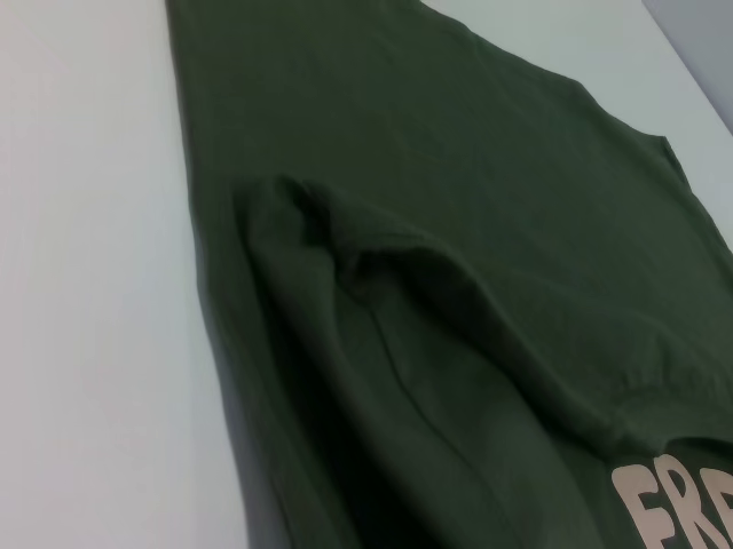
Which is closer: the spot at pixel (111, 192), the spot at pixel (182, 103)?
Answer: The spot at pixel (111, 192) is nearer.
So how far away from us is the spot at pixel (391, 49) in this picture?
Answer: 41.6cm, roughly.
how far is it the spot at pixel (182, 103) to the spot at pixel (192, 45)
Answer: My estimate is 3.8cm.
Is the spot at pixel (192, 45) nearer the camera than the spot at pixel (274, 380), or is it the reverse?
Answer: The spot at pixel (274, 380) is closer.
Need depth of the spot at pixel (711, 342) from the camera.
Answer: The depth is 46.4cm.
